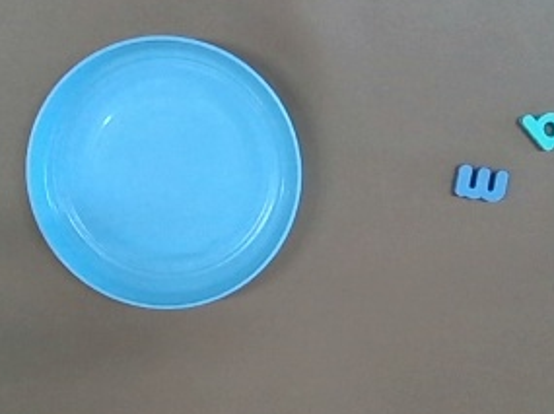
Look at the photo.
Measure the width of the blue plate from the image.
=> 19.8 centimeters
How far is the blue plate from where the picture was taken?
=> 55.8 centimeters
